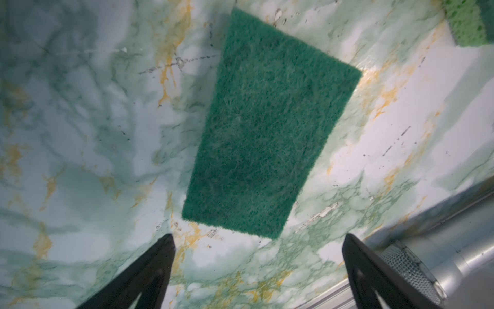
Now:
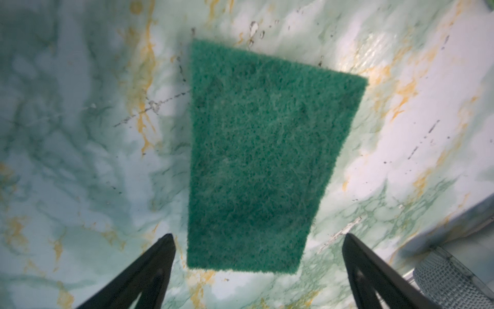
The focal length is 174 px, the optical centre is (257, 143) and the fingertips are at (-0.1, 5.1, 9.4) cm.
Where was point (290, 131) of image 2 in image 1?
[296, 103]
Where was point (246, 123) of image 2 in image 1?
[262, 89]
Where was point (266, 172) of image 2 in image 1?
[270, 136]
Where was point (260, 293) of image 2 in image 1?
[237, 265]
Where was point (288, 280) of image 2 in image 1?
[265, 256]
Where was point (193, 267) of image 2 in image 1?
[186, 219]
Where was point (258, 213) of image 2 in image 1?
[256, 174]
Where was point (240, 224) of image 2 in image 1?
[238, 182]
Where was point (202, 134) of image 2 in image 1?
[224, 91]
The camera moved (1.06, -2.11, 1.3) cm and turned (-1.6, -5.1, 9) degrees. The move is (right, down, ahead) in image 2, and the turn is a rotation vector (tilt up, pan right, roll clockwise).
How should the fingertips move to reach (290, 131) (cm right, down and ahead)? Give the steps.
Same point in image 1: (296, 103)
Lens distortion: small
Corrected for the turn = (296, 103) rotated by (1.6, 5.1, -9) degrees = (306, 90)
Disparity in y = 90 − 131 = -41 px
Pixels from centre = 90 − 143 = -53 px
Depth = (focal length × move down − pixels from centre × move ahead) / disparity = (174 × (-2.11) − (-53) × 1.3) / (-41) = (-367.14 − (-68.9)) / (-41) = -298.24 / (-41) = 7.3 cm
Right of the camera = (x − centre x) × depth / focal length = (290 − 257) × 7.3 / 174 = 1.4 cm
Down from the camera = (y − centre y) × depth / focal length = (131 − 143) × 7.3 / 174 = -0.5 cm
Offset = (right, down, depth) − fingertips = (1.4, -0.5, 7.3) − (-0.1, 5.1, 9.4) = (1.5, -5.6, -2.1) cm
Between the fingers? no
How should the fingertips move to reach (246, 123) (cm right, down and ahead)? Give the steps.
Same point in image 1: (262, 89)
Lens distortion: small
Corrected for the turn = (262, 89) rotated by (1.6, 5.1, -9) degrees = (269, 82)
Disparity in y = 82 − 123 = -41 px
Pixels from centre = 82 − 143 = -61 px
Depth = (focal length × move down − pixels from centre × move ahead) / disparity = (174 × (-2.11) − (-61) × 1.3) / (-41) = (-367.14 − (-79.3)) / (-41) = -287.84 / (-41) = 7.0 cm
Right of the camera = (x − centre x) × depth / focal length = (246 − 257) × 7.0 / 174 = -0.4 cm
Down from the camera = (y − centre y) × depth / focal length = (123 − 143) × 7.0 / 174 = -0.8 cm
Offset = (right, down, depth) − fingertips = (-0.4, -0.8, 7.0) − (-0.1, 5.1, 9.4) = (-0.3, -5.9, -2.4) cm
Between the fingers? no
